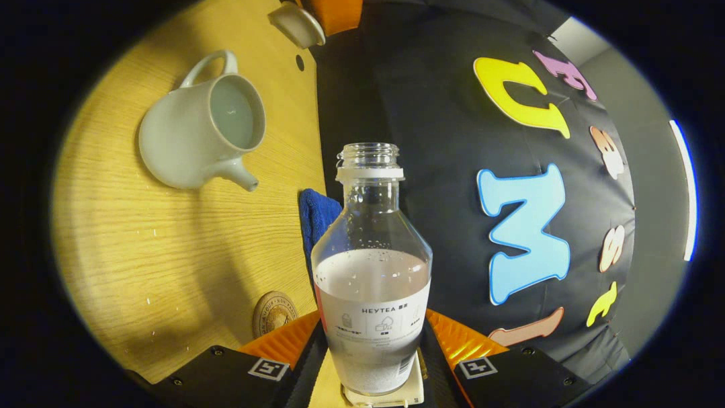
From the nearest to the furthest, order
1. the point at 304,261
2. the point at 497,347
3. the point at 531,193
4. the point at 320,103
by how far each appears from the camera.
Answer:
the point at 497,347 < the point at 304,261 < the point at 531,193 < the point at 320,103

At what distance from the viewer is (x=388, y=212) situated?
9.6 centimetres

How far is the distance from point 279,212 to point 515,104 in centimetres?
62.6

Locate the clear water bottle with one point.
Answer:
[370, 273]

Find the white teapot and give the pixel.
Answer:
[199, 136]

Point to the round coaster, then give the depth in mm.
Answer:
[273,312], 215 mm

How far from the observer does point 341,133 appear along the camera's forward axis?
0.482 metres

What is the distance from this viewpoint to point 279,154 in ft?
1.127

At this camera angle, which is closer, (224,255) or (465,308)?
(224,255)

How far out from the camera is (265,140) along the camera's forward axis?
0.300 meters

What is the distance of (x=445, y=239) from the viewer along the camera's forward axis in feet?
1.401

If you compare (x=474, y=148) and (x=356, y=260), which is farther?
(x=474, y=148)

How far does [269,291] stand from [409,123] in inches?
17.94

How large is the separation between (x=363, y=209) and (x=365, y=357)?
8.7cm

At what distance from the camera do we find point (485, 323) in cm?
40.9

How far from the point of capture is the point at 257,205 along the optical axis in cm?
26.5

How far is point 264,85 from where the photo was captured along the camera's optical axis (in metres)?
0.294

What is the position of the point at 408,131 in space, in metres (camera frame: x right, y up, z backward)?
(0.102, 0.186, -0.446)

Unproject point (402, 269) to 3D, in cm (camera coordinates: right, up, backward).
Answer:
(1.7, -3.1, -8.4)

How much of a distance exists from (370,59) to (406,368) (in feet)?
2.143
